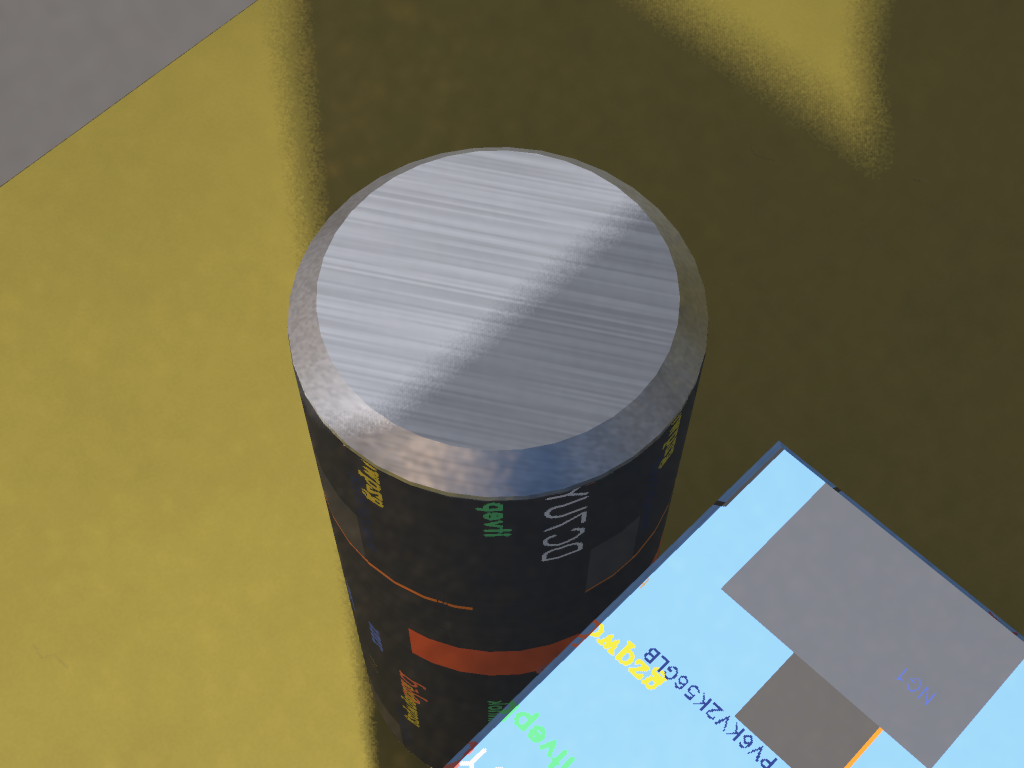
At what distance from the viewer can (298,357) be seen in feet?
0.56

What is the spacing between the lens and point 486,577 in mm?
183

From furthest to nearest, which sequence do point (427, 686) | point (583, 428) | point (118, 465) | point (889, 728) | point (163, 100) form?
1. point (163, 100)
2. point (118, 465)
3. point (427, 686)
4. point (583, 428)
5. point (889, 728)

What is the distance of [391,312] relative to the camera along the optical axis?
17.1 centimetres

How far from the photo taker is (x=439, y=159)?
7.22 inches

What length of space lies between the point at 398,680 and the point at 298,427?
0.09m

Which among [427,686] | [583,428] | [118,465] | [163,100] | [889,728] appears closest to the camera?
[889,728]

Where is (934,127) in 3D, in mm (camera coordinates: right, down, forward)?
(110, -67, 363)

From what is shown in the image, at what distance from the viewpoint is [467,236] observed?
17.7 centimetres

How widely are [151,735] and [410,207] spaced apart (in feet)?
0.49

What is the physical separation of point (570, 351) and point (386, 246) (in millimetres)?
28

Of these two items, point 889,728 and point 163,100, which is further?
point 163,100

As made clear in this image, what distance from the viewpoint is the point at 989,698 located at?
11.3cm

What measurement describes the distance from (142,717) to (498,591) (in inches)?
4.94

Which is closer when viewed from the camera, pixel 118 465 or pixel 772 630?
pixel 772 630

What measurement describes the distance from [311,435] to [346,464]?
0.01 m

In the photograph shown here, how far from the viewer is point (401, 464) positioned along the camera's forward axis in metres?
0.16

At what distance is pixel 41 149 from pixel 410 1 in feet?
3.13

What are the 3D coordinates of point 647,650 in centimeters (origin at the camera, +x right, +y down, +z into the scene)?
(1.1, 2.2, 11.5)

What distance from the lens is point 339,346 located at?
16.8cm

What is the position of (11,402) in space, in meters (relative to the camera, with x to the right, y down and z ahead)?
(-0.114, 0.004, 0.319)

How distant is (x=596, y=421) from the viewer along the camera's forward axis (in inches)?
6.42

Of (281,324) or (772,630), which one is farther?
(281,324)
